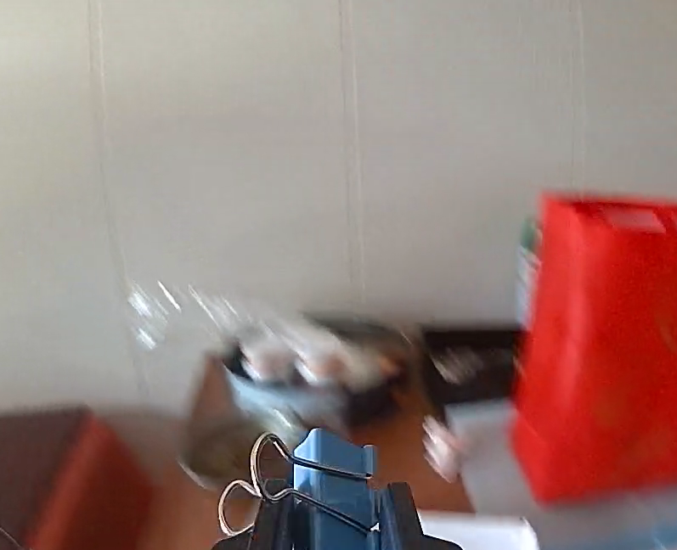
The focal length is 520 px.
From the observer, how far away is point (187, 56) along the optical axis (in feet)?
2.447

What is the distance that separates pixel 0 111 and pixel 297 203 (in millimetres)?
542

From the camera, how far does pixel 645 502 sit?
0.460 metres

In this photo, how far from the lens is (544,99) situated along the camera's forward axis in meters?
0.807

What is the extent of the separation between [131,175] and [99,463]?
0.476m

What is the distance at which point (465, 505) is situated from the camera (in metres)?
0.491

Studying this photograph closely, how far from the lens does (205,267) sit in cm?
84.0

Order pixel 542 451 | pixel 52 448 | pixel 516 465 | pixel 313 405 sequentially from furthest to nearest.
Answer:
pixel 52 448, pixel 313 405, pixel 516 465, pixel 542 451

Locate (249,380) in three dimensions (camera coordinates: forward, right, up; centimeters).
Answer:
(64.0, -11.2, -13.0)

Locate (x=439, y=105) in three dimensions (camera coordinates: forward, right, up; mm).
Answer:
(800, 158, 275)

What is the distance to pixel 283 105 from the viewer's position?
0.782 metres

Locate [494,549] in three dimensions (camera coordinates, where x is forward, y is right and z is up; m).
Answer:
(0.411, 0.144, -0.242)

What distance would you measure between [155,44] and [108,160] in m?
0.201

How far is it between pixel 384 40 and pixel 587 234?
0.513 m

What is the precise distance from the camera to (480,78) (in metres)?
0.791

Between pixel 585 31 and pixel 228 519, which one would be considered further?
pixel 585 31

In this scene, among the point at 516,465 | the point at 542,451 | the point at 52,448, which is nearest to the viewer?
the point at 542,451

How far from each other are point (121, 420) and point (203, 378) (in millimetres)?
247

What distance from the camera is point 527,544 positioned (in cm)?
39.1

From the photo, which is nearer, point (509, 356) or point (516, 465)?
point (516, 465)

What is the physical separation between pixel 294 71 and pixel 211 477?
59.1 cm

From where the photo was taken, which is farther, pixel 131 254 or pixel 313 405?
pixel 131 254

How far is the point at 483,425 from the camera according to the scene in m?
0.616
